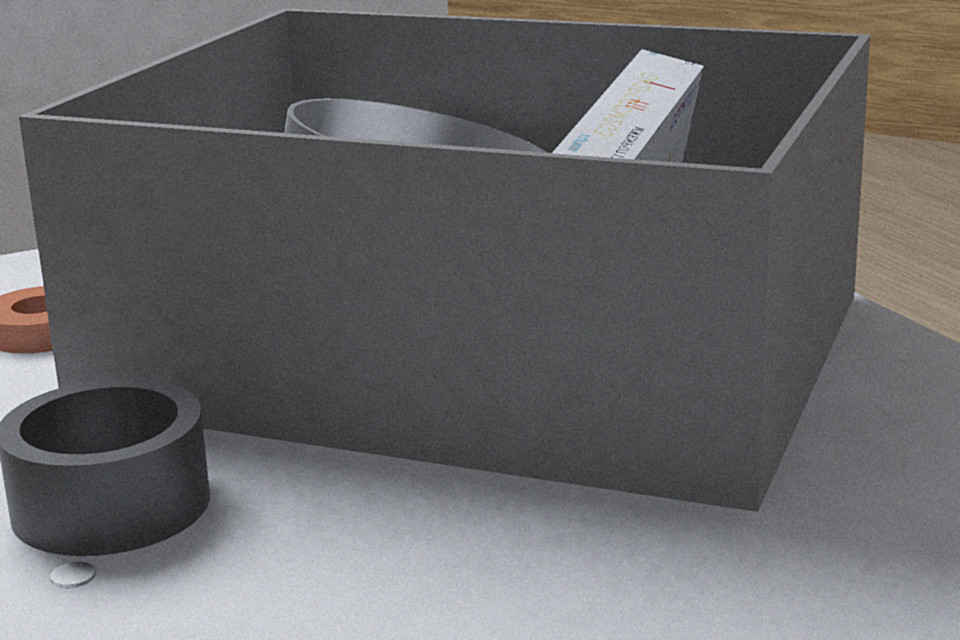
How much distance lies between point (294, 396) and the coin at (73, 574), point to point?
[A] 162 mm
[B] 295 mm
[A] 162 mm
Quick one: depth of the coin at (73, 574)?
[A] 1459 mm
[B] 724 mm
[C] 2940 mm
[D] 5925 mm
[B] 724 mm
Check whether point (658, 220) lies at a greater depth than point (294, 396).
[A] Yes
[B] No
[B] No
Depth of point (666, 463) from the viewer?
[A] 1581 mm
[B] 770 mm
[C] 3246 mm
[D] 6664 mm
[B] 770 mm
